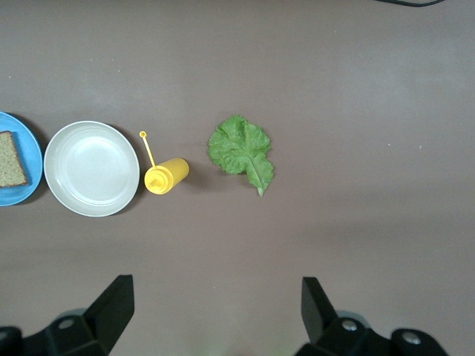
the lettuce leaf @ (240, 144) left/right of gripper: right
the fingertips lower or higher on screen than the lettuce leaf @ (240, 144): lower
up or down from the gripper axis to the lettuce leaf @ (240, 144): up
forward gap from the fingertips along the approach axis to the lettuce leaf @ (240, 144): 42 cm
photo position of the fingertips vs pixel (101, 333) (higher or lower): higher
